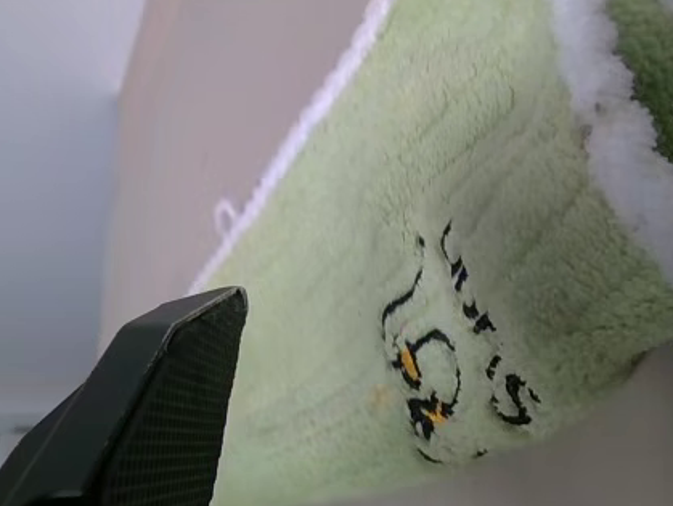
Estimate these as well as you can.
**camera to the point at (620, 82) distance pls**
Looks like 8.1 cm.

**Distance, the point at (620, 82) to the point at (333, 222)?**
It's about 9.7 cm.

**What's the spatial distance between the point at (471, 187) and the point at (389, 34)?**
That's roughly 5.2 cm.

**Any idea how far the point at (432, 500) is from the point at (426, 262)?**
I'd say 5.2 cm.

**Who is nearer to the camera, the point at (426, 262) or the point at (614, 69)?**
The point at (614, 69) is closer to the camera.

